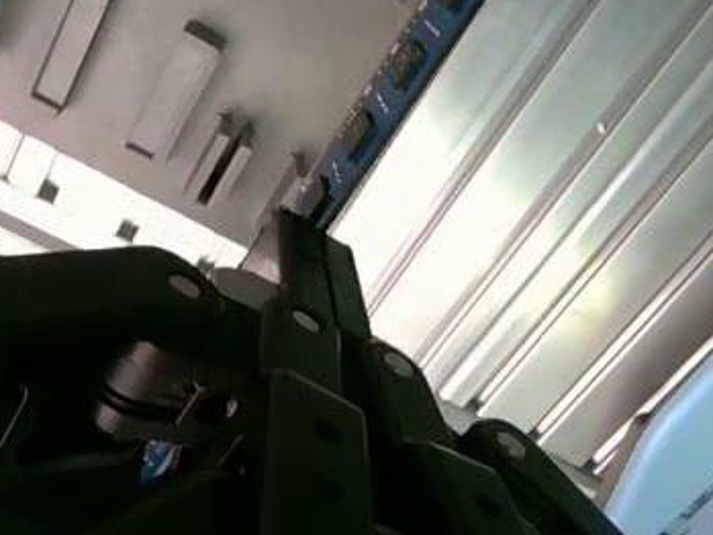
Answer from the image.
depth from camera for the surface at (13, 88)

0.329 m

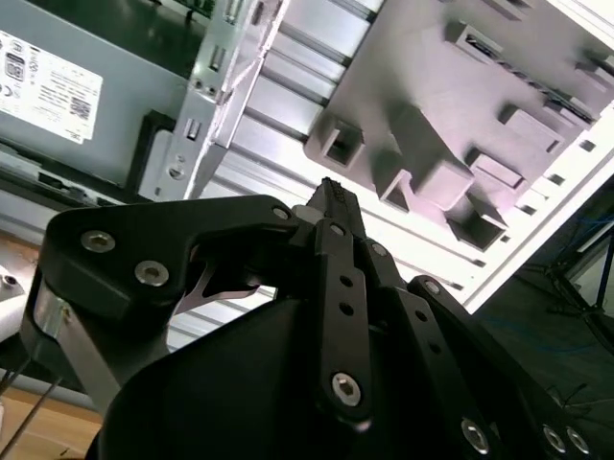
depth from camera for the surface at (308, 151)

0.369 m

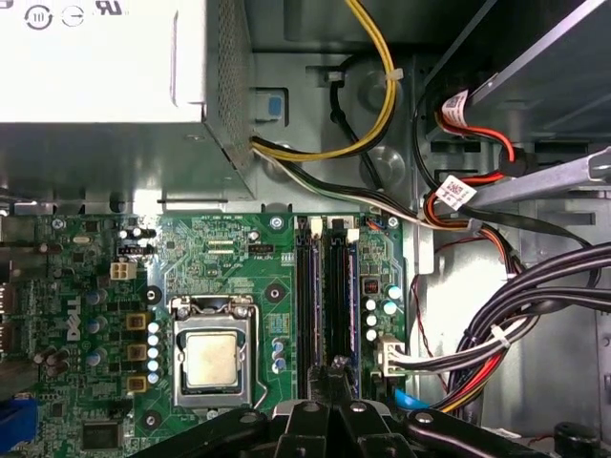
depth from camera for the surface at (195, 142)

0.112 m

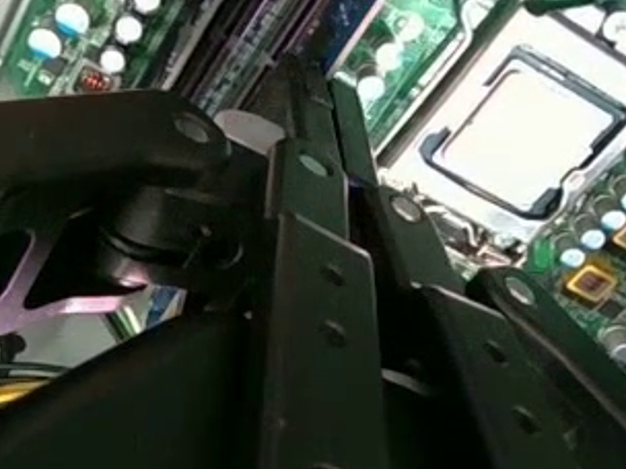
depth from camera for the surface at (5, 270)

0.099 m

